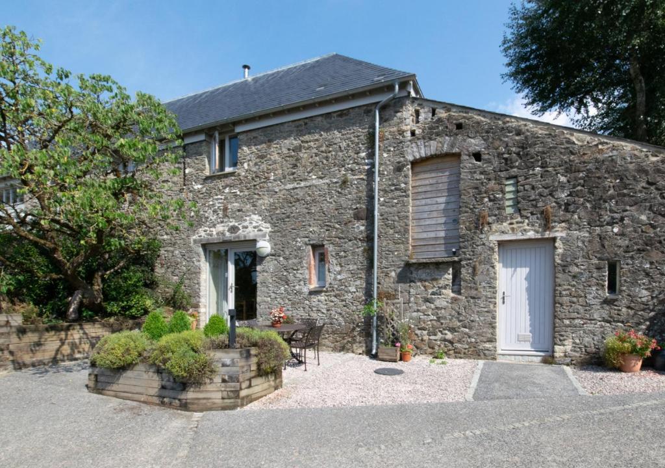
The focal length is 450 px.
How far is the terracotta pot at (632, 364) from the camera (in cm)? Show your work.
Opposite edges: (620, 363), (642, 363)
Actual size ≈ 32.8 cm
Apparent size = 642 - 620 = 22 px
Depth = focal length · actual size / apparent size = 450 · 32.8 / 22 = 670.9 cm
